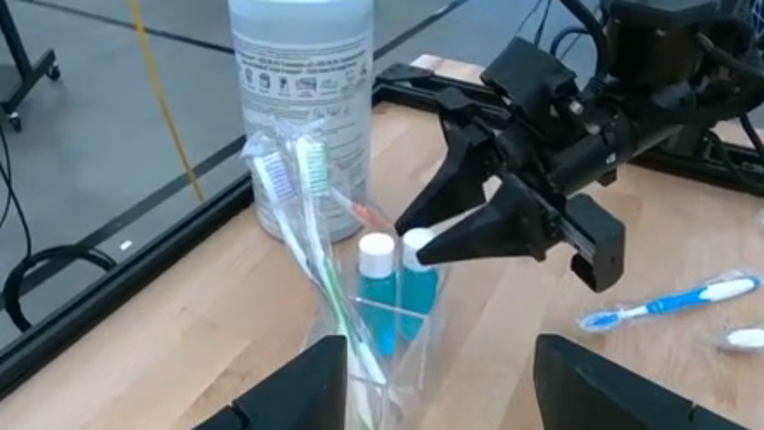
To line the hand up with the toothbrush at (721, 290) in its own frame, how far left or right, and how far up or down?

right 26.8 centimetres / down 13.0 centimetres

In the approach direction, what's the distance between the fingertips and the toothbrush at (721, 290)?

about 33.0 centimetres

